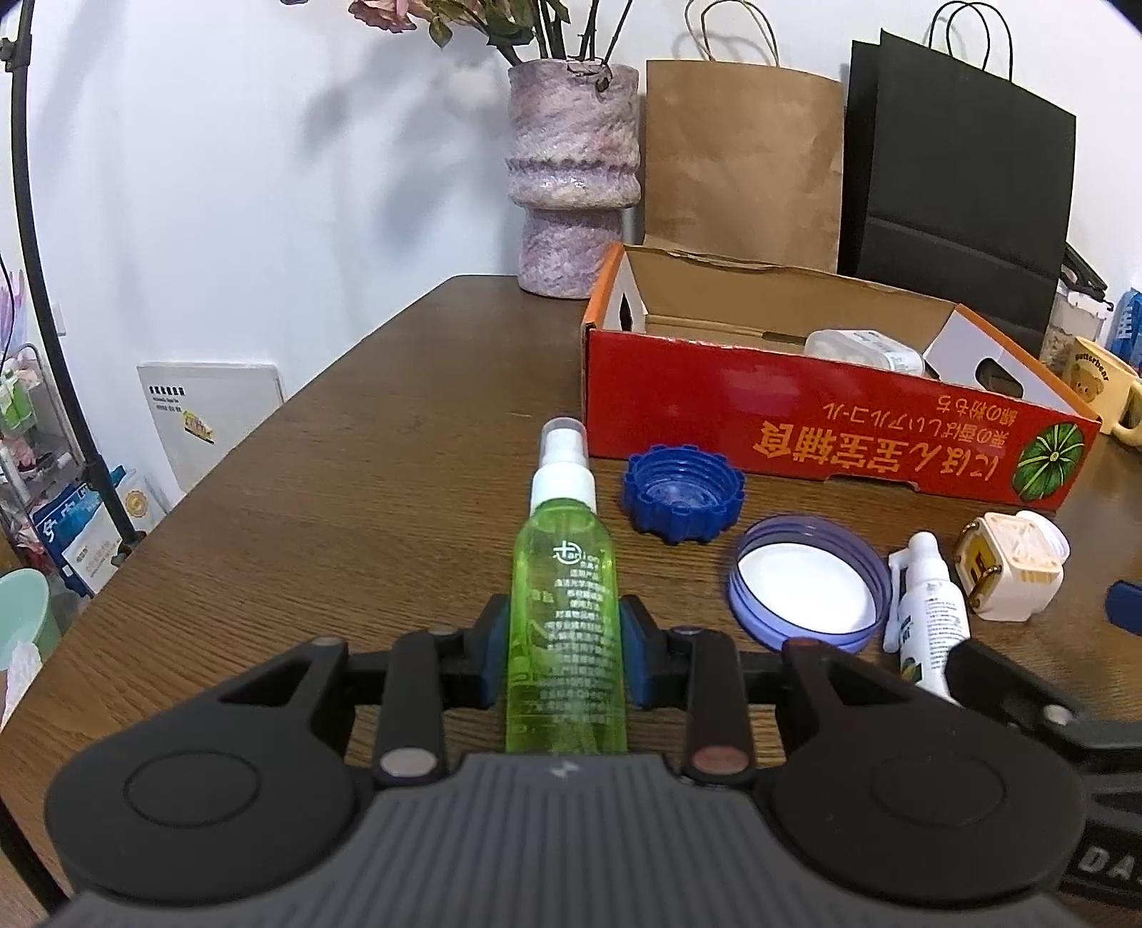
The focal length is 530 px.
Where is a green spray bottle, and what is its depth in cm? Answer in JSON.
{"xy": [563, 629], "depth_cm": 13.3}
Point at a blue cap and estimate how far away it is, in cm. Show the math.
Position in the image: (681, 492)
Edges: (622, 495), (744, 495)
Span in the image = 744 - 622 = 122 px
Real span ≈ 5.3 cm
Depth = focal length · real span / span in the image = 530 · 5.3 / 122 = 23.0 cm
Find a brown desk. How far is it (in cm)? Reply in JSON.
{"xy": [321, 500], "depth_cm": 24.5}
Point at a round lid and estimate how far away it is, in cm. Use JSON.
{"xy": [806, 582], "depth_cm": 20.0}
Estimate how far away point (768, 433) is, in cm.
25.0
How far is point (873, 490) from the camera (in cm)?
25.8
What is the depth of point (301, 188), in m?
0.589
